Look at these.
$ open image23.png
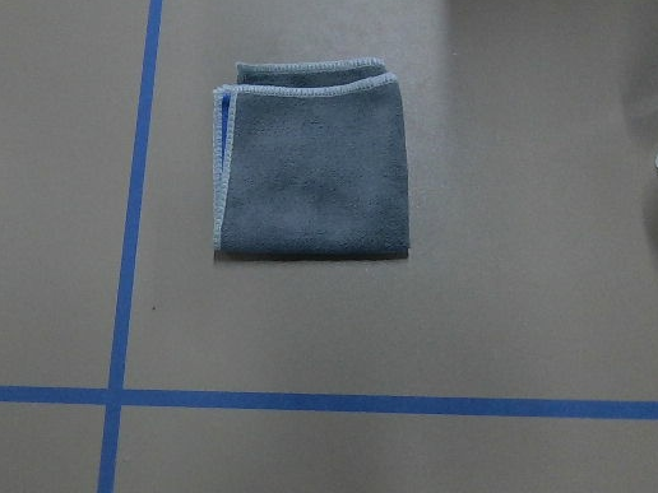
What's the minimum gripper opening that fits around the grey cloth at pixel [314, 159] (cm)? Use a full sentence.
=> The real-world width of the grey cloth at pixel [314, 159] is close to 12.8 cm.
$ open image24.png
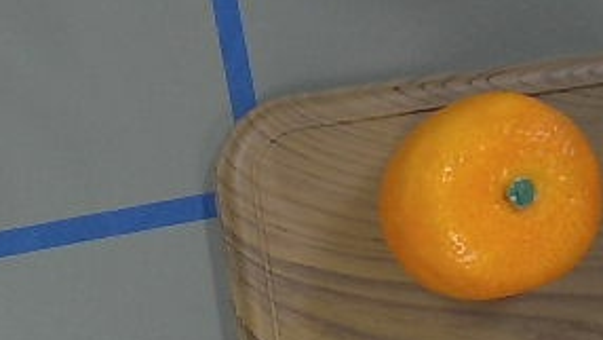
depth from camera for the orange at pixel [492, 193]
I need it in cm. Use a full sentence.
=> The orange at pixel [492, 193] lies at roughly 31.8 cm from the camera.
